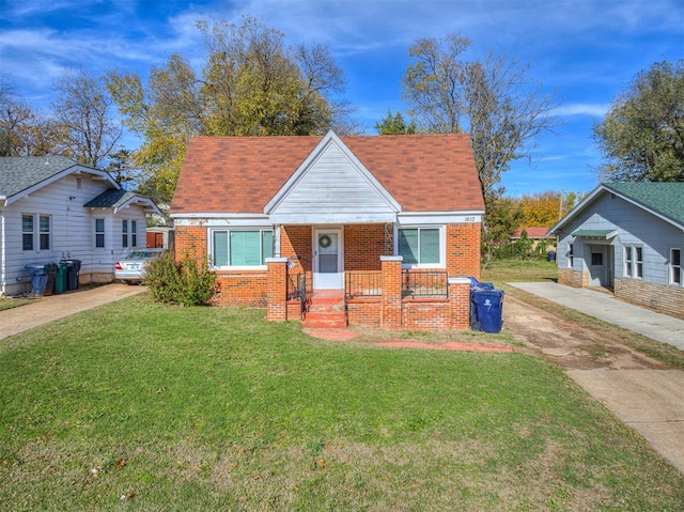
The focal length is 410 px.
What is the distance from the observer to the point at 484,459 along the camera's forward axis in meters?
4.73

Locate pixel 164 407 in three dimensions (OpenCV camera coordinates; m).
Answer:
(-2.48, 2.11, 5.65)

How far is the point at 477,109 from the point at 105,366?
34.7m

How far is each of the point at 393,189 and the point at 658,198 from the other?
37.1ft

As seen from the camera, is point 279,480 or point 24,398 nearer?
point 279,480

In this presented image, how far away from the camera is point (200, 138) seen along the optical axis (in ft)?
54.5

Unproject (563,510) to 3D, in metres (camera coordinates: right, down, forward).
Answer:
(2.14, 2.45, 3.92)

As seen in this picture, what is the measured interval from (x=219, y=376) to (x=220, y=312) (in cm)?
555

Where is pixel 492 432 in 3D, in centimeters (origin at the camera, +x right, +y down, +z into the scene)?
(197, 231, 533)

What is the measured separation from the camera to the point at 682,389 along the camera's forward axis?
7270mm

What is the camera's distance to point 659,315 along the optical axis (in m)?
14.4

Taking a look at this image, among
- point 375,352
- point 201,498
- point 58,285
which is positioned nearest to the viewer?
point 201,498

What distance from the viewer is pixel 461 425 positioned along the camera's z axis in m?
5.46

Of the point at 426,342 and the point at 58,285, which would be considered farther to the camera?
the point at 58,285

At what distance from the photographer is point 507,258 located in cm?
4012

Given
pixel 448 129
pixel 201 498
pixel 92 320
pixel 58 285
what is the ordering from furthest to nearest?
pixel 448 129, pixel 58 285, pixel 92 320, pixel 201 498

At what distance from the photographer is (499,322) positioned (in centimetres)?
1092

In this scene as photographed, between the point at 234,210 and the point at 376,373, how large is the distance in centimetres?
891

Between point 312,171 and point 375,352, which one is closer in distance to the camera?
point 375,352

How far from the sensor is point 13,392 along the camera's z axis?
5926 millimetres

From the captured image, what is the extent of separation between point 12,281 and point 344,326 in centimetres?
1222

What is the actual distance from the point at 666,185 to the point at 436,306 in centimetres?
1481

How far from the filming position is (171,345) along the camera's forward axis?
851 centimetres
